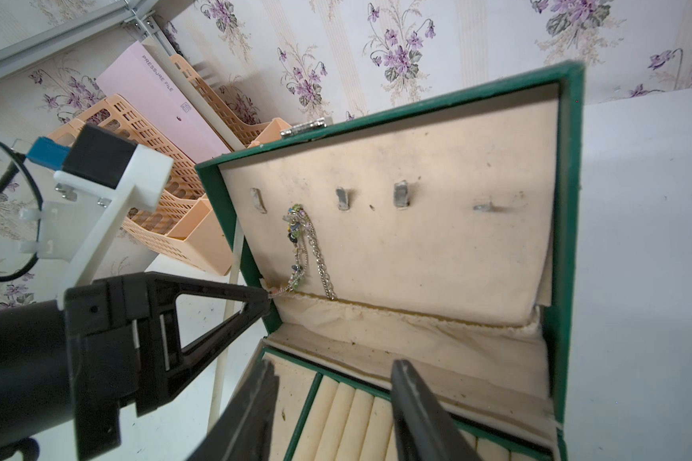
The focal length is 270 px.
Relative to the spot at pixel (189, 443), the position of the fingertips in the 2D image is higher.
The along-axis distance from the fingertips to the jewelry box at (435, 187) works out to 3 inches.
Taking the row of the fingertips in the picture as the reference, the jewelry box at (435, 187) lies above it.
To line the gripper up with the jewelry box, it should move 2 inches right and 2 inches up.
